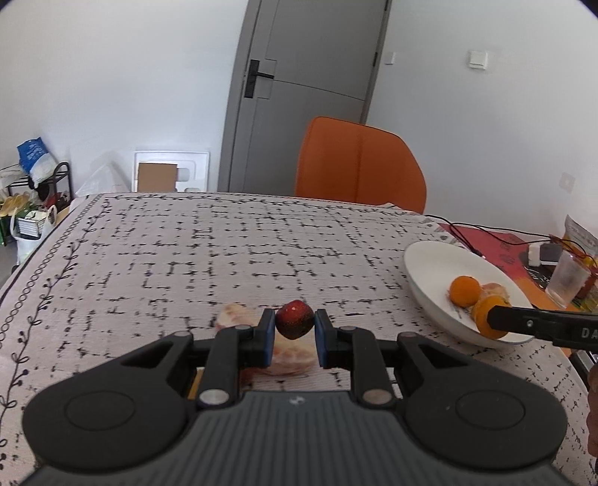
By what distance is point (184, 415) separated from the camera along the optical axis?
0.050 metres

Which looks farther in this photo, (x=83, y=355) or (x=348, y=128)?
(x=348, y=128)

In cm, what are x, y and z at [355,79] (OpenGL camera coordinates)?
(37.5, 109.3, -151.6)

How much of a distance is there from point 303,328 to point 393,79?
171.8cm

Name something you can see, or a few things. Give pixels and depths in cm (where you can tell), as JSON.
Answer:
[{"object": "peeled pomelo segment", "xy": [239, 316], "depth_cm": 22.1}, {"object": "small dark red fruit", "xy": [294, 320], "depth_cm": 14.1}, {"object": "glass", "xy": [566, 280]}, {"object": "plate", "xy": [430, 262], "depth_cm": 35.4}, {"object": "orange chair", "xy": [358, 164], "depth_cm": 83.2}]

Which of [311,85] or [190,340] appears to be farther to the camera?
[311,85]

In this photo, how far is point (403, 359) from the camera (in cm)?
8.5

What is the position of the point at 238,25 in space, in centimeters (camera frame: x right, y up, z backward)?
(-33.2, 127.1, -116.9)

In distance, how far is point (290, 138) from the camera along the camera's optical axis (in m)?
1.624

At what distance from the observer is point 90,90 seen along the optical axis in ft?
3.580

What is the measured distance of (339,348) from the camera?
3.89 inches

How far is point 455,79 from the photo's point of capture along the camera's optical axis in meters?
0.938

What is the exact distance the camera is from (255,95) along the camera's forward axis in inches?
56.20

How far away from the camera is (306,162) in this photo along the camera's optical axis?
2.270ft

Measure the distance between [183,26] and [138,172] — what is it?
0.911 meters

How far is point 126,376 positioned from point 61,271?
263 millimetres

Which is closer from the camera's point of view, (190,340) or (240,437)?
(240,437)

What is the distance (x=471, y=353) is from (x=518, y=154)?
89.7cm
